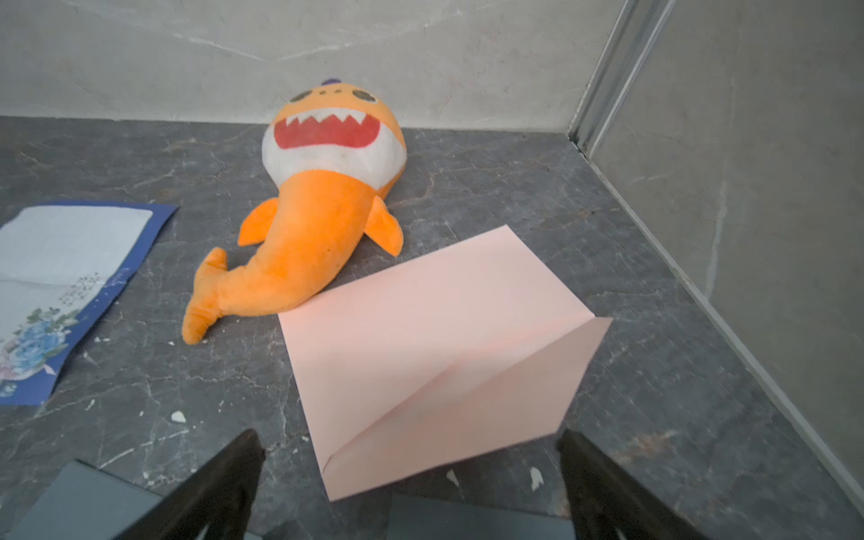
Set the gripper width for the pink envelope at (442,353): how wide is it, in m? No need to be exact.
approx. 0.14 m

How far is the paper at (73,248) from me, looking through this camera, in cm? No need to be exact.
approx. 24 cm

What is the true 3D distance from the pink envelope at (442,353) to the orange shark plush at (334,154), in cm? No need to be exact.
approx. 15 cm

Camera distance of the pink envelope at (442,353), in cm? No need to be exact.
approx. 21 cm

